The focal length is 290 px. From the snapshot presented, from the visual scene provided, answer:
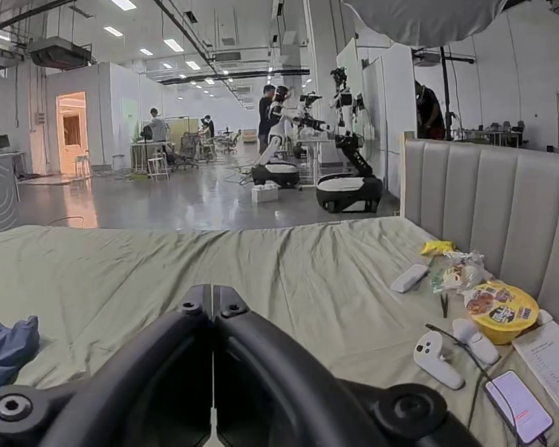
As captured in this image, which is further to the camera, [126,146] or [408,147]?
[126,146]

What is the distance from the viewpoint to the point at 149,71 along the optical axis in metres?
6.477

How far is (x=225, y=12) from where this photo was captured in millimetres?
6577

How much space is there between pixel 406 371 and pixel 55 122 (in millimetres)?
8448

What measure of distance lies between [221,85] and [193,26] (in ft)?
6.889

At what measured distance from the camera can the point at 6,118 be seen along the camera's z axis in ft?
15.773

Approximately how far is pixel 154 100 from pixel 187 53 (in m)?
1.619

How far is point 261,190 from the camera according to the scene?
11.962ft

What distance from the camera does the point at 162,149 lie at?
582.6 centimetres

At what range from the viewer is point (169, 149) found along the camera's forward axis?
600.7cm

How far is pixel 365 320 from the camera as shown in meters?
0.641

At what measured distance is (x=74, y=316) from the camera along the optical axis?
56.6cm

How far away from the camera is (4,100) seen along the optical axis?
459.8 cm

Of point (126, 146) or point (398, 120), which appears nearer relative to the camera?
point (398, 120)

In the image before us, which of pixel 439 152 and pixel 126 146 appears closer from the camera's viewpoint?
pixel 439 152

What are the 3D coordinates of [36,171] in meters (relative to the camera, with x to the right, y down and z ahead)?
(-6.180, -1.075, 5.493)

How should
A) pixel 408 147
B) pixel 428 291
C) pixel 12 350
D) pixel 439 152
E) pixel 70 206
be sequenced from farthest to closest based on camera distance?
1. pixel 70 206
2. pixel 408 147
3. pixel 439 152
4. pixel 428 291
5. pixel 12 350

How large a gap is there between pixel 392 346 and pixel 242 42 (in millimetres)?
8300

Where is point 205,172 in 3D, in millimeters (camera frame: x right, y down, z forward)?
(-1549, -1062, 5881)

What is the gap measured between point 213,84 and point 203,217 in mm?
5147

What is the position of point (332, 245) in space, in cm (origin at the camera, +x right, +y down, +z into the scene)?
(19.2, 8.4, 104.9)

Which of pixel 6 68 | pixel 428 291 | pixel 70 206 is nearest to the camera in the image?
pixel 428 291

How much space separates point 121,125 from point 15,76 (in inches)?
138.04
